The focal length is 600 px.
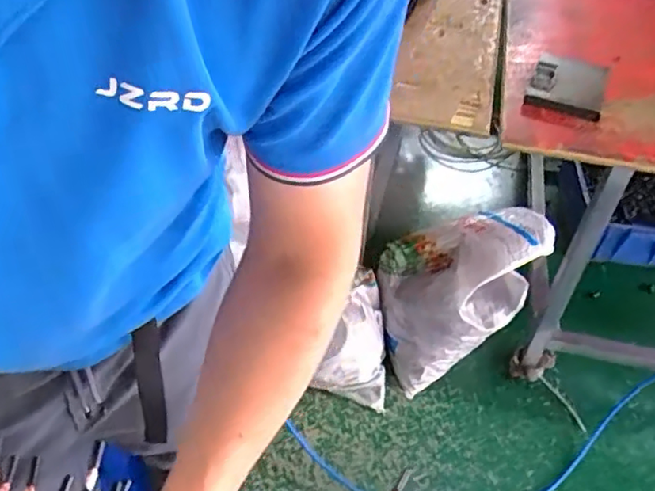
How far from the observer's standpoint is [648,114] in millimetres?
1149

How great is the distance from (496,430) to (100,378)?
3.860 ft

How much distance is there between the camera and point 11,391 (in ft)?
1.883

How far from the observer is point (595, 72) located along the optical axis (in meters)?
1.200

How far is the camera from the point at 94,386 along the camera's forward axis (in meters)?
0.604

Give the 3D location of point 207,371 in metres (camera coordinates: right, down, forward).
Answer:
(-0.095, 0.099, 0.477)

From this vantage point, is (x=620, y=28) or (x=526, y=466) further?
(x=620, y=28)

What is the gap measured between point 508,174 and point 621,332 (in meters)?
0.703

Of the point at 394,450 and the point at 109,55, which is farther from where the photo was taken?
the point at 394,450

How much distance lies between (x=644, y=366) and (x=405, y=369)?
59.3cm

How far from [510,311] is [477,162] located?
3.032 feet

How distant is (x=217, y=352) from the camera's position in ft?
1.553

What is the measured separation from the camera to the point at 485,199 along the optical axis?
219.9 centimetres

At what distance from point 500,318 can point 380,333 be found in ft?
1.028

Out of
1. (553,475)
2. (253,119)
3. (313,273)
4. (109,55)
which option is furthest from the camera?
(553,475)

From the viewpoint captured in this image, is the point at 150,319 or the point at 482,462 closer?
the point at 150,319

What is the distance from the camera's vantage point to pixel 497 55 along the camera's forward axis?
129.9cm

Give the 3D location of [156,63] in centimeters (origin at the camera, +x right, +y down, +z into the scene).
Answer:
(-7.3, -7.8, 26.0)

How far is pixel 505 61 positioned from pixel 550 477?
958mm

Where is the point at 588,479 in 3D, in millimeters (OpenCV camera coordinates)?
(622, 558, 1427)

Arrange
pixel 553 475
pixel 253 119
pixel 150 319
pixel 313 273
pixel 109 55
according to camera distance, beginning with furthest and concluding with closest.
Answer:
pixel 553 475 > pixel 150 319 > pixel 313 273 > pixel 253 119 > pixel 109 55

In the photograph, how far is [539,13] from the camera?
1.509 meters

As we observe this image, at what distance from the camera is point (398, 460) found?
1.452m
